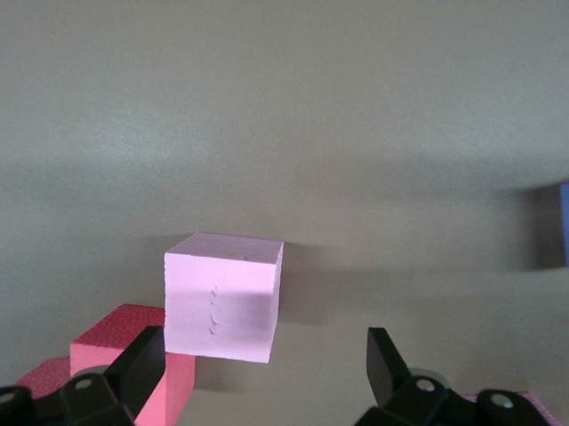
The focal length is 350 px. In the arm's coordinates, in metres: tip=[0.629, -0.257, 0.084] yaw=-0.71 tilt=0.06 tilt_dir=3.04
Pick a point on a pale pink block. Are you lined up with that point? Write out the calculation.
Pale pink block: at (222, 277)
Going straight down, the gripper lands at: (271, 319)
Gap right in the picture: about -0.027 m
Gap up in the picture: about 0.025 m
Picture right, in the arm's axes = (cos(yaw), sin(yaw)) = (cos(-0.71), sin(-0.71)) = (0.758, -0.652)
Picture up, in the arm's axes = (-sin(yaw), cos(yaw)) = (0.652, 0.758)
Move = gap right * picture right + gap up * picture up = -0.027 * (0.758, -0.652) + 0.025 * (0.652, 0.758) = (-0.004, 0.037) m
New position = tip + move = (0.629, -0.257) + (-0.004, 0.037) = (0.625, -0.220) m
Length of the move = sqrt((-0.004)^2 + 0.037^2) = 0.037 m
Lined up (within 0.02 m)? 0.037 >= 0.02, so no
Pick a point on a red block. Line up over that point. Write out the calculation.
Red block: at (50, 374)
Going straight down, the gripper lands at: (271, 319)
Gap right in the picture: about -0.167 m
Gap up in the picture: about -0.059 m
Picture right, in the arm's axes = (cos(yaw), sin(yaw)) = (cos(-0.71), sin(-0.71)) = (0.758, -0.652)
Picture up, in the arm's axes = (-sin(yaw), cos(yaw)) = (0.652, 0.758)
Move = gap right * picture right + gap up * picture up = -0.167 * (0.758, -0.652) + (-0.059) * (0.652, 0.758) = (-0.165, 0.064) m
New position = tip + move = (0.629, -0.257) + (-0.165, 0.064) = (0.464, -0.193) m
Length of the move = sqrt((-0.165)^2 + 0.064^2) = 0.177 m
Lined up before moving (within 0.02 m)? 0.177 >= 0.02, so no
